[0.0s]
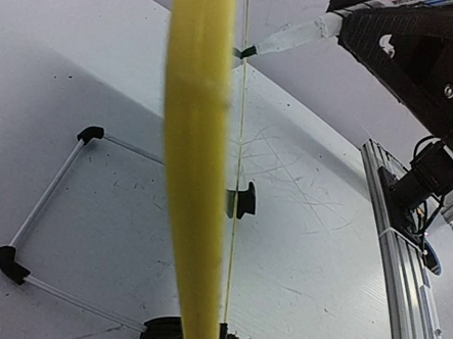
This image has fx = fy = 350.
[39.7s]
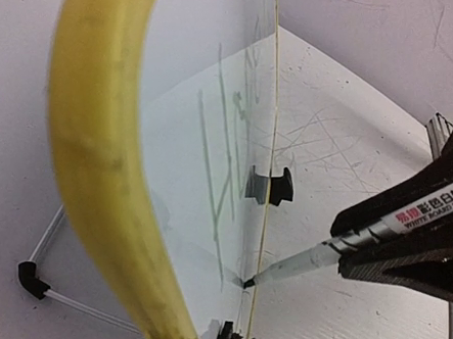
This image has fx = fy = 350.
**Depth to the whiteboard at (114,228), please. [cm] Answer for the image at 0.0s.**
25.0

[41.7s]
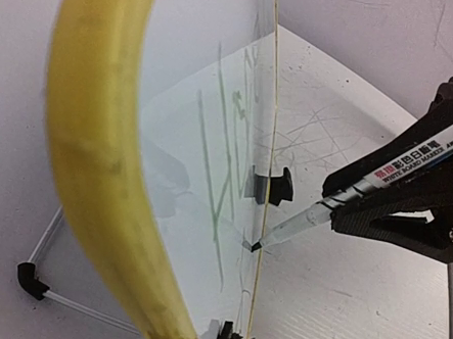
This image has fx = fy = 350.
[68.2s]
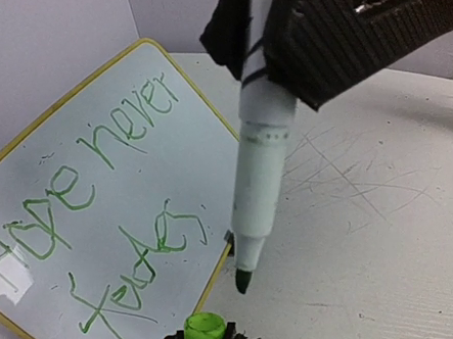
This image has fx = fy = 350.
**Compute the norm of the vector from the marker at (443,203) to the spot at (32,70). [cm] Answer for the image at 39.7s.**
35.4

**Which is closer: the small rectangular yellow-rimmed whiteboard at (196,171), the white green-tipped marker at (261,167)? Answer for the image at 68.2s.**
white green-tipped marker

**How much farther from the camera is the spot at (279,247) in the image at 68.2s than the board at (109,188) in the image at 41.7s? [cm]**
30.9

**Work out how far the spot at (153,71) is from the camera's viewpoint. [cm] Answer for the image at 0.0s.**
45.1

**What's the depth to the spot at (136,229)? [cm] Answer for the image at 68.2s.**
27.4

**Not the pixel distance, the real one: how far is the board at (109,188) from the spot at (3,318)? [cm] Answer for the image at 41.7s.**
18.2

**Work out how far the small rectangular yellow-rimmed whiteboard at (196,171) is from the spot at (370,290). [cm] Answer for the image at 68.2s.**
20.7

